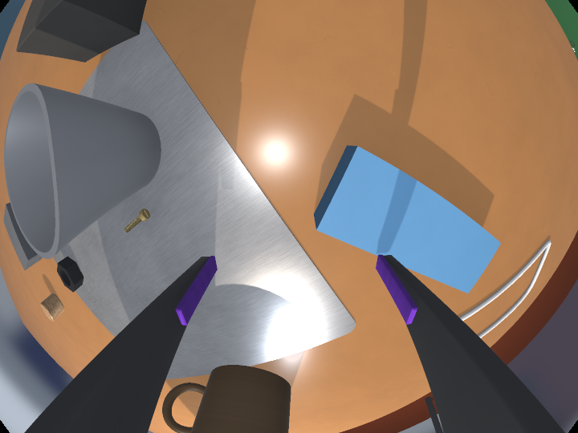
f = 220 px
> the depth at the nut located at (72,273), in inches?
About 5.7 in.
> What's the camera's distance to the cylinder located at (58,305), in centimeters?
About 18.2 cm.
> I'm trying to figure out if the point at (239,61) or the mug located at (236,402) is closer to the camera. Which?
The point at (239,61).
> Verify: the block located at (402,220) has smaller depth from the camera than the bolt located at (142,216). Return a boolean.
True
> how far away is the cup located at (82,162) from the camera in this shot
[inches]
About 2.0 in.
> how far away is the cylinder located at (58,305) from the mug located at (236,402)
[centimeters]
About 31.4 cm.
